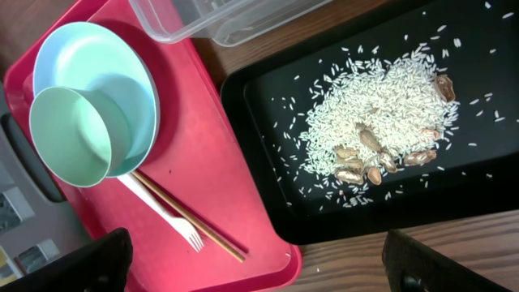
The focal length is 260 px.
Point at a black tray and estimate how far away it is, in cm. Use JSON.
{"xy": [460, 195], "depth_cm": 24.5}
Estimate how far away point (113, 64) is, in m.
0.310
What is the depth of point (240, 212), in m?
0.327
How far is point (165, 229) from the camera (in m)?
0.371
